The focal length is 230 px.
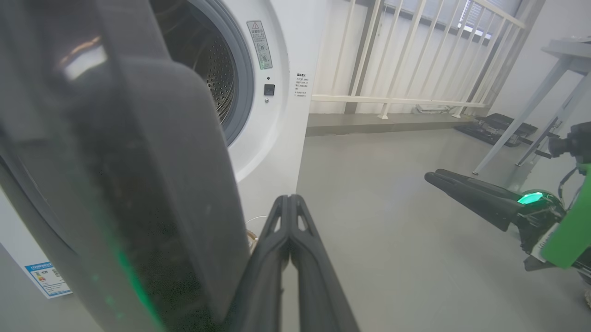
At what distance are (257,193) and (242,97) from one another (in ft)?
0.777

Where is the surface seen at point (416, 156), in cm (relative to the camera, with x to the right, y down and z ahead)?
(74.9, -1.3, 137.9)

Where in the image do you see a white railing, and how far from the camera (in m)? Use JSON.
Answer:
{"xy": [406, 99], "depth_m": 1.628}

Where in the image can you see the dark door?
(139, 184)

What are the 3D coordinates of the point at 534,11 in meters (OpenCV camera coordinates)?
(1.793, -1.085, 1.554)

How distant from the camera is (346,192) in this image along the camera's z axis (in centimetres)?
99.0

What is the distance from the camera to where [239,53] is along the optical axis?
1.296 ft

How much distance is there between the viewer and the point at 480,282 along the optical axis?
2.165 ft

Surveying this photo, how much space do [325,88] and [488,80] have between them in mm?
1446

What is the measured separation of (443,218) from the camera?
2.983 feet

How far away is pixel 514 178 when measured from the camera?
1.240m

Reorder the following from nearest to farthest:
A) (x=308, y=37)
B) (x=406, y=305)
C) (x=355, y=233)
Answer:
(x=308, y=37)
(x=406, y=305)
(x=355, y=233)

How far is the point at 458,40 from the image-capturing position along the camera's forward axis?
4.957 feet

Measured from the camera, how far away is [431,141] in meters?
1.632

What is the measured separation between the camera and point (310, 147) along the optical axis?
1.332 m

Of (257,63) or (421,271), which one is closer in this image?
(257,63)

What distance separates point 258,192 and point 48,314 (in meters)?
0.519

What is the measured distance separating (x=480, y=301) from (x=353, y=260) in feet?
1.180

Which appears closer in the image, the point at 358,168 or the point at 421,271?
the point at 421,271
